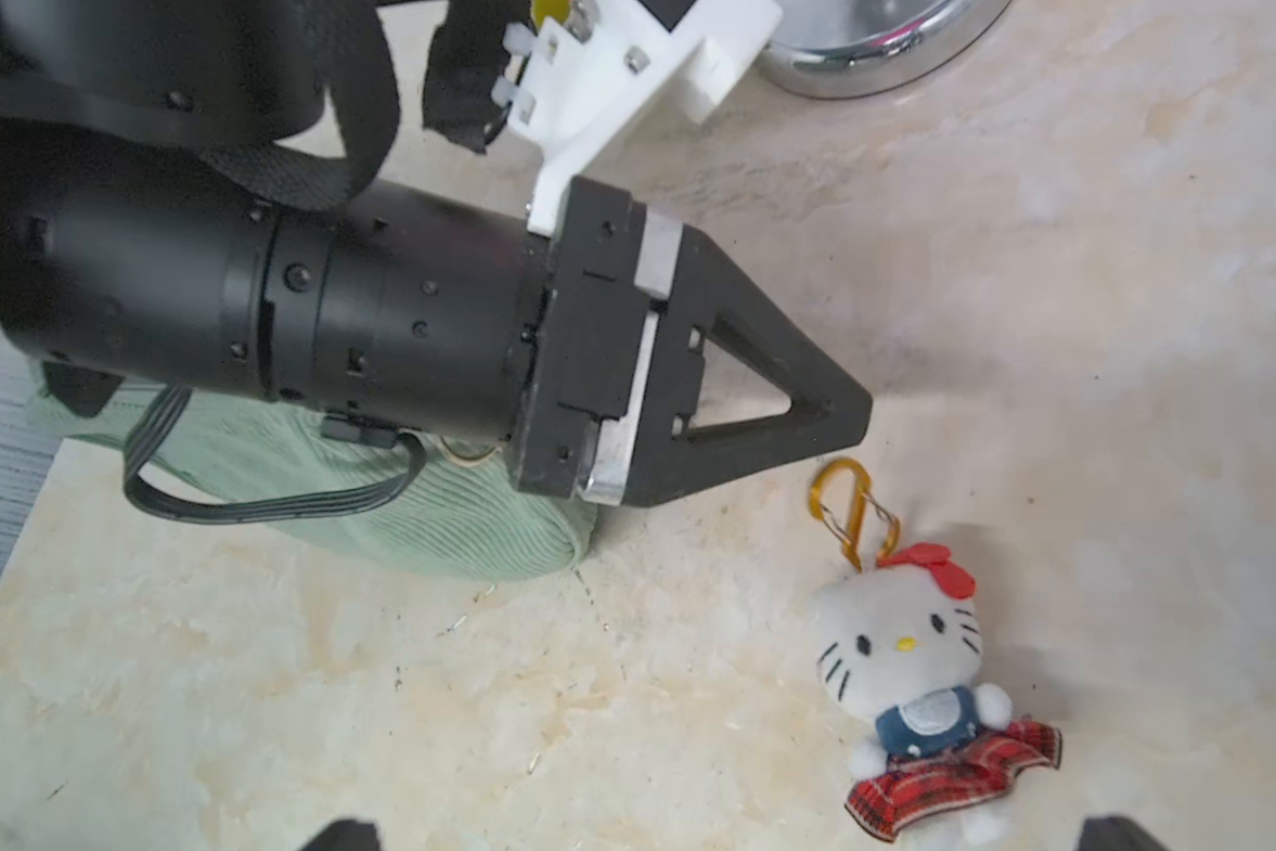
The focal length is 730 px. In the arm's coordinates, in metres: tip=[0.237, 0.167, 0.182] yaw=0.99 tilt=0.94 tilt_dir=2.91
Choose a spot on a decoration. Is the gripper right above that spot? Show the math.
Decoration: pixel (919, 681)
Spot straight below the gripper: (930, 782)
Error right in the image ~ 0.000 m
Error up in the image ~ 0.025 m
Image right, in the arm's axes = (cos(yaw), sin(yaw)) = (cos(0.99), sin(0.99)) = (0.549, 0.836)
Image up, in the arm's axes = (-sin(yaw), cos(yaw)) = (-0.836, 0.549)
Move = error right * image right + error up * image up = 0.000 * (0.549, 0.836) + 0.025 * (-0.836, 0.549) = (-0.021, 0.014) m
New position = tip + move = (0.237, 0.167) + (-0.021, 0.014) = (0.216, 0.181) m
Length of the move = sqrt((-0.021)**2 + 0.014**2) = 0.025 m
Lined up (within 0.02 m)? 0.025 >= 0.02, so no
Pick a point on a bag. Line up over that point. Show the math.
Bag: pixel (456, 533)
Spot straight below the gripper: (930, 782)
Error right in the image ~ -0.176 m
Error up in the image ~ 0.080 m
Image right, in the arm's axes = (cos(yaw), sin(yaw)) = (cos(0.99), sin(0.99)) = (0.549, 0.836)
Image up, in the arm's axes = (-sin(yaw), cos(yaw)) = (-0.836, 0.549)
Move = error right * image right + error up * image up = -0.176 * (0.549, 0.836) + 0.080 * (-0.836, 0.549) = (-0.164, -0.103) m
New position = tip + move = (0.237, 0.167) + (-0.164, -0.103) = (0.073, 0.064) m
Length of the move = sqrt((-0.164)**2 + (-0.103)**2) = 0.194 m
Already lined up (within 0.02 m)? 0.194 >= 0.02, so no
